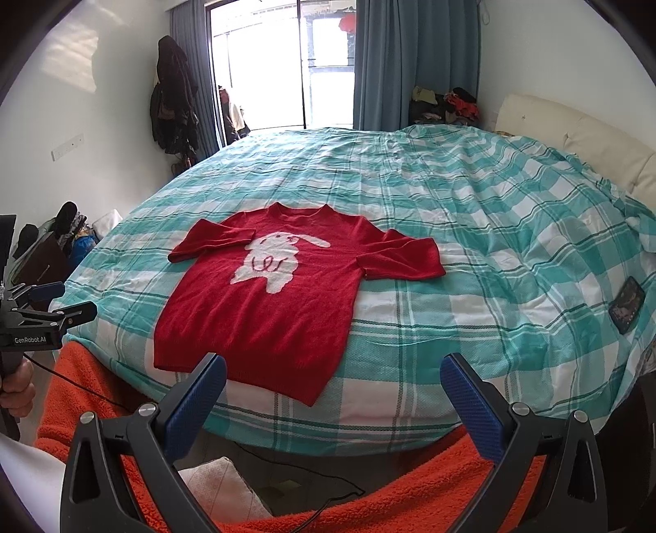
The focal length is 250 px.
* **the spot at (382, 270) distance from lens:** 47.6 cm.
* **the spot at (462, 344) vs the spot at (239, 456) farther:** The spot at (239, 456).
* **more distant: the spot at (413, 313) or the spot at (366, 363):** The spot at (413, 313).
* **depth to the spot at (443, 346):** 34.8 cm.
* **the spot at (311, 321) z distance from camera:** 38.0 cm.
